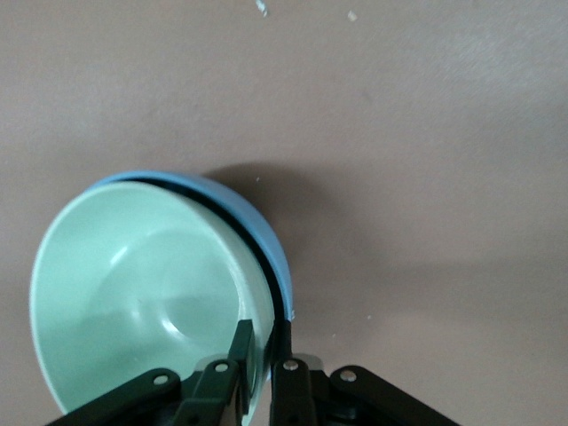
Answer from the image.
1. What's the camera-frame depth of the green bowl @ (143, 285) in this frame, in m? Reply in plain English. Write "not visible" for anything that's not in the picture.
Looking through the camera, the green bowl @ (143, 285) is about 0.20 m away.
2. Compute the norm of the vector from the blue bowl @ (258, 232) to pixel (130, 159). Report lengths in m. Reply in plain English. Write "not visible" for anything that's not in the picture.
Measured point to point, the blue bowl @ (258, 232) and pixel (130, 159) are 0.12 m apart.
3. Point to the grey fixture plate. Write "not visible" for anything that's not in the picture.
not visible
